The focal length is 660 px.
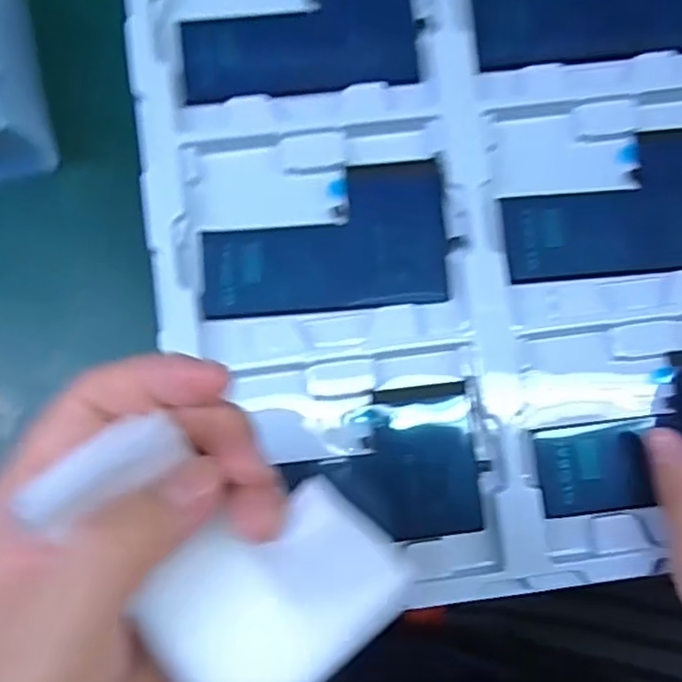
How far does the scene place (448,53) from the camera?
305 mm

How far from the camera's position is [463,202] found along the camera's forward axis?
296mm

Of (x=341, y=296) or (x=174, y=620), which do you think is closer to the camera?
(x=174, y=620)

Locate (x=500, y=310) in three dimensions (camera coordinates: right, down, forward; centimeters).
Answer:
(6.9, -1.3, 28.4)

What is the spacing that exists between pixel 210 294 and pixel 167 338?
0.087 ft

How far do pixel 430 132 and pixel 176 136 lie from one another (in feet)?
0.37

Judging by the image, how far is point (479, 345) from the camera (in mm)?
284

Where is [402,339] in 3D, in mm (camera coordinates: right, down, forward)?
(27, -1, 290)

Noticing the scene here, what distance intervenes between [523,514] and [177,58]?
0.25 metres

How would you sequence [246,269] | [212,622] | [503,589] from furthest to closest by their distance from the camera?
[246,269] > [503,589] > [212,622]

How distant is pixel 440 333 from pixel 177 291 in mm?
115

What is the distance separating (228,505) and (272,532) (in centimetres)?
1.4

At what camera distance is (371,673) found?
0.32 metres

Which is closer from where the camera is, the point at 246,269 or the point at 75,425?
the point at 75,425

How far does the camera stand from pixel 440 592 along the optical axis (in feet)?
0.89

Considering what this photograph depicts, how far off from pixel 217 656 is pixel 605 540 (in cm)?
17.3

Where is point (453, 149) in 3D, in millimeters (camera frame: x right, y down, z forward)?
(50, -85, 298)

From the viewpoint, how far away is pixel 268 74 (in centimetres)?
31.3

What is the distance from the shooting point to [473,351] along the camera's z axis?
286mm

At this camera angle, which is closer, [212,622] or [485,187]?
[212,622]

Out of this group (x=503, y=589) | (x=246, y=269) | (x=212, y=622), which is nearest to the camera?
(x=212, y=622)

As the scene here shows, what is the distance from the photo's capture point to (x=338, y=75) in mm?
313

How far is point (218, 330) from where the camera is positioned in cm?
29.2
